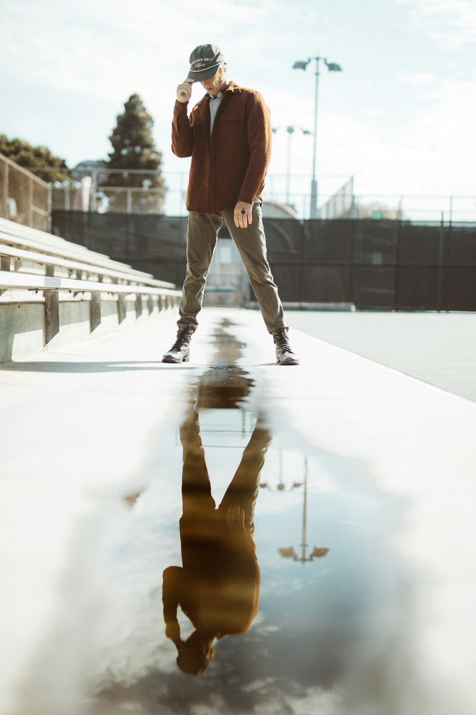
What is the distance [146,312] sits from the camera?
1115 centimetres

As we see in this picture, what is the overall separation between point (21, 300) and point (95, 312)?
2.23 meters

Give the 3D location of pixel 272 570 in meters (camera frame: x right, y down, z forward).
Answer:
(0.06, 0.35, 1.21)

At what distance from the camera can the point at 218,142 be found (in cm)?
456

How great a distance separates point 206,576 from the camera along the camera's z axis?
3.86ft

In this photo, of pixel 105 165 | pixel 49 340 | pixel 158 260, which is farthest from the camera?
pixel 105 165

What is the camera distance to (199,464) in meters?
1.95

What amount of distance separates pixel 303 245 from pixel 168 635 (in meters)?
25.6

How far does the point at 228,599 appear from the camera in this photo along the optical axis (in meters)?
1.09

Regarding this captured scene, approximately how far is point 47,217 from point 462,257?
583 inches

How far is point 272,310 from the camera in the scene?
15.6 ft

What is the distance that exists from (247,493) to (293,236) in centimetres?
2487

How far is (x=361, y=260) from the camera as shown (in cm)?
2634

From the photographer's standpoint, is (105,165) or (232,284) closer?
(232,284)

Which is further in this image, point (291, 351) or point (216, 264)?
point (216, 264)

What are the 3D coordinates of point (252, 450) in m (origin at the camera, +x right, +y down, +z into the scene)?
(0.04, 0.27, 2.14)

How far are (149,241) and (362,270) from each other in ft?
25.0

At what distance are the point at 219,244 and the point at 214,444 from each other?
81.7 ft

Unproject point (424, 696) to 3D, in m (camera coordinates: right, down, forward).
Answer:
(0.22, 0.40, 0.86)

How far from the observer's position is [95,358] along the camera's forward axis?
4.79 meters

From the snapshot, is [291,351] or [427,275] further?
[427,275]

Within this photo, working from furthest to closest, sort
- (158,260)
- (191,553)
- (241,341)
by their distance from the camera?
1. (158,260)
2. (241,341)
3. (191,553)

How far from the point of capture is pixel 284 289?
85.0 ft
